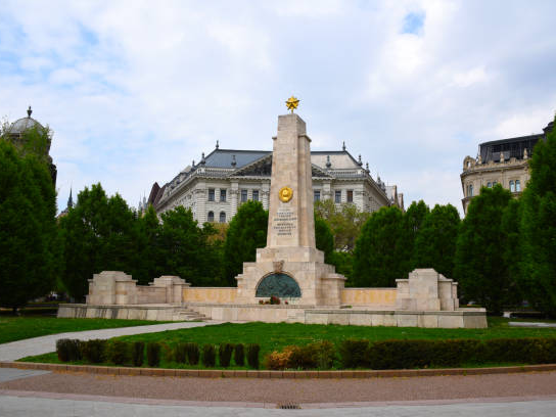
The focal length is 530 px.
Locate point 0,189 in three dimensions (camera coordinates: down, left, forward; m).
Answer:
(-1.15, 16.93, 32.71)

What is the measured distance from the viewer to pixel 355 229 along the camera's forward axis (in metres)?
67.5

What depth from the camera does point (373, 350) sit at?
13.2 m

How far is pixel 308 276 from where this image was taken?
98.3ft

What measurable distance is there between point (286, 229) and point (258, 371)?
64.6 ft

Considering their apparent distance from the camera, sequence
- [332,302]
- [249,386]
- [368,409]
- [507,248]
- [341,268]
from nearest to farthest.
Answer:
[368,409], [249,386], [332,302], [507,248], [341,268]

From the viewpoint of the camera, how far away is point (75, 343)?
14393 millimetres

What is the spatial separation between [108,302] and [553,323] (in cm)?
2570

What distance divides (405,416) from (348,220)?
197 ft

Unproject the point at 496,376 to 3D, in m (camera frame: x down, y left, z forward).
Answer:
(4.06, -5.27, 12.68)

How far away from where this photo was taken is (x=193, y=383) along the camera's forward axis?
11.8 m

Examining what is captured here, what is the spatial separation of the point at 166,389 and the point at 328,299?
20.3 m

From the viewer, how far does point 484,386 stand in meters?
11.4

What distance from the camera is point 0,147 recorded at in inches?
1366

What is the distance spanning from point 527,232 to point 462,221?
47.5 ft

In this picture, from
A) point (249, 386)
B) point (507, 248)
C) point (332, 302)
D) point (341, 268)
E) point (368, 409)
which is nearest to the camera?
point (368, 409)

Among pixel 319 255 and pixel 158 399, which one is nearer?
pixel 158 399

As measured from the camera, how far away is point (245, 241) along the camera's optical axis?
47009 mm

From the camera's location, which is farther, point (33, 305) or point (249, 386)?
point (33, 305)

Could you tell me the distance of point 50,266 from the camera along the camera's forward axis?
3375 cm

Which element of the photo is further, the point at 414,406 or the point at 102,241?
the point at 102,241

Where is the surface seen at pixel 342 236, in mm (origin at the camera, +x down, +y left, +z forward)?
(3627, -8375, 68149)

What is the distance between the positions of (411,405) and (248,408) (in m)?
2.98
